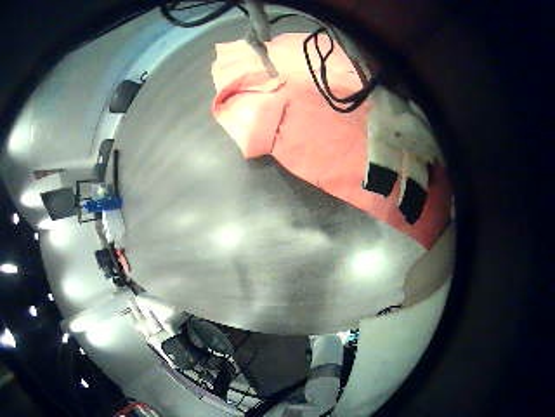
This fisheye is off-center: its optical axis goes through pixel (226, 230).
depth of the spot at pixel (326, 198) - 168 mm
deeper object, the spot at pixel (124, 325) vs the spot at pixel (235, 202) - the spot at pixel (124, 325)
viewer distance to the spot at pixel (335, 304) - 180 mm
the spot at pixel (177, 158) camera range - 317 mm
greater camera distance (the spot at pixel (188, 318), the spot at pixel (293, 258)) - the spot at pixel (188, 318)
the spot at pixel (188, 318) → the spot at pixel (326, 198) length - 1642 mm
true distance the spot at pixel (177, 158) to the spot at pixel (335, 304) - 506 mm
